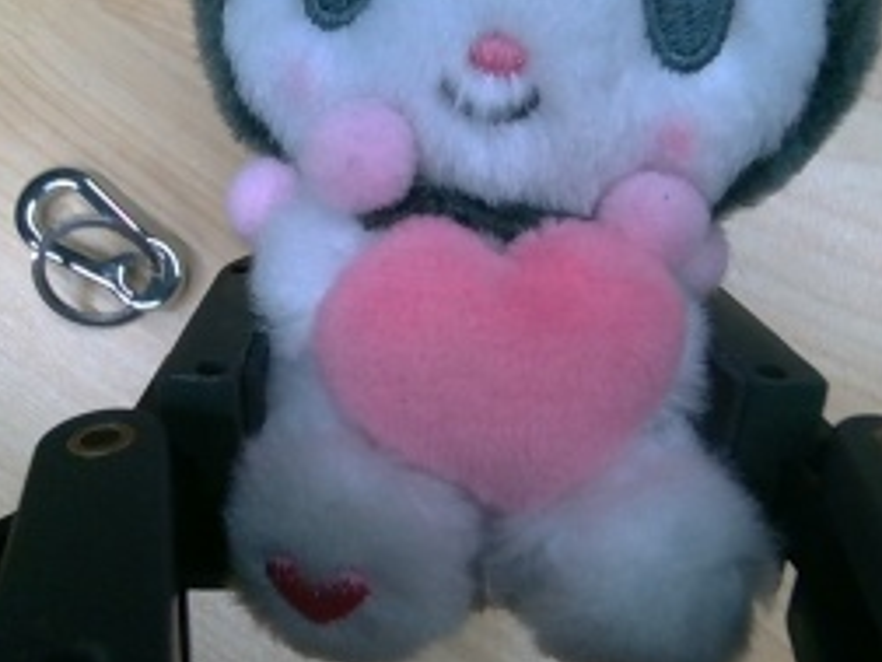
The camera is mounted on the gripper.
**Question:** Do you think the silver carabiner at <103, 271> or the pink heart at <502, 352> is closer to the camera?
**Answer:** The pink heart is in front.

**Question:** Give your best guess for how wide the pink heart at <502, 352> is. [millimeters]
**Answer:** Roughly 32 millimeters.

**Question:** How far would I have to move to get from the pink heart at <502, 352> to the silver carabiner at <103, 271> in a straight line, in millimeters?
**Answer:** I get 147 millimeters.

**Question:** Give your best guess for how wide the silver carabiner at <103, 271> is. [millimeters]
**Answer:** I'd put it at 32 millimeters.

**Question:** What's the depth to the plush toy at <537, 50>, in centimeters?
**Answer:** Looks like 7.2 centimeters.

